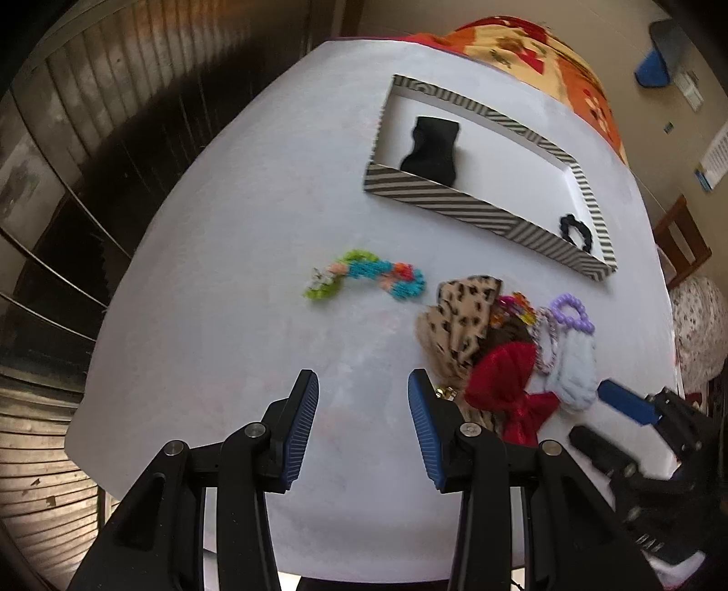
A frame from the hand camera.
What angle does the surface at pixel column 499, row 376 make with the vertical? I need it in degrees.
75

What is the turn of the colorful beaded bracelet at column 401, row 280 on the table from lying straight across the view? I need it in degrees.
5

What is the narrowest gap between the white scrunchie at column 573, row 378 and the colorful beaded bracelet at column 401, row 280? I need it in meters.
0.129

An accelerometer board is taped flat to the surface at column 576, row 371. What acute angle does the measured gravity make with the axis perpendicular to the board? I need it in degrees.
16

